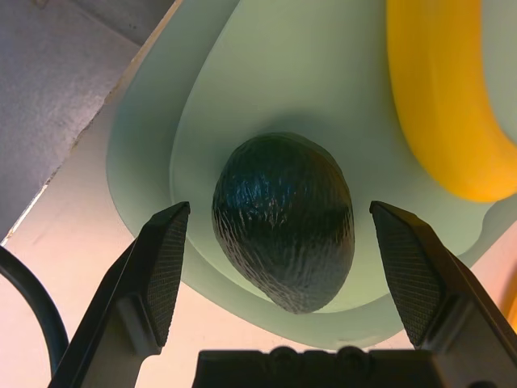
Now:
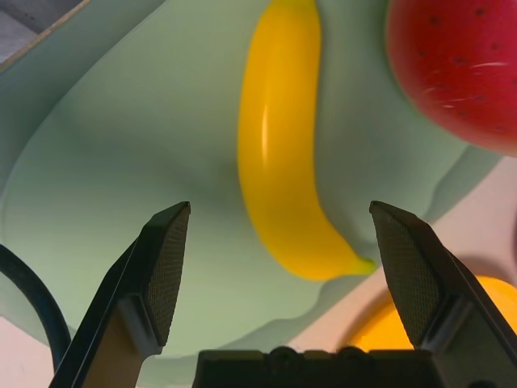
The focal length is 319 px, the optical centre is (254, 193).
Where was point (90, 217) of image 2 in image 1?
hidden
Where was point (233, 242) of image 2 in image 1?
[389, 187]
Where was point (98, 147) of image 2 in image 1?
[246, 111]
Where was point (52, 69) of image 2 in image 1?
[198, 42]
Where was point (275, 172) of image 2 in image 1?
[439, 91]
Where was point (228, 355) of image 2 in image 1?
on the gripper
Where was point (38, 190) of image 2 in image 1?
[198, 165]
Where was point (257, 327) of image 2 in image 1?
hidden
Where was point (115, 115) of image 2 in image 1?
[259, 74]
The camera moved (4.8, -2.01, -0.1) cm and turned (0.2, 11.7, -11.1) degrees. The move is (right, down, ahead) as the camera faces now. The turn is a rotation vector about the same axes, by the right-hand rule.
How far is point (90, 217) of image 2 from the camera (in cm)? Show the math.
Same point in image 1: hidden, so can't triangulate
Depth by eye ≈ 16.2 cm
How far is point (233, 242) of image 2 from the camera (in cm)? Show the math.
Same point in image 1: (389, 187)
Lens distortion: small
Corrected for the turn = (389, 187) rotated by (-0.2, -11.7, 11.1) degrees = (316, 207)
Disparity in x = 316 − 233 = 83 px
Pixels from centre = 316 − 254 = 62 px
Depth = (focal length × move right − pixels from centre × move ahead) ÷ disparity = (319 × 4.8 − 62 × (-0.1)) ÷ 83 = (1531.2 − (-6.2)) ÷ 83 = 1537.4 ÷ 83 = 18.5 cm
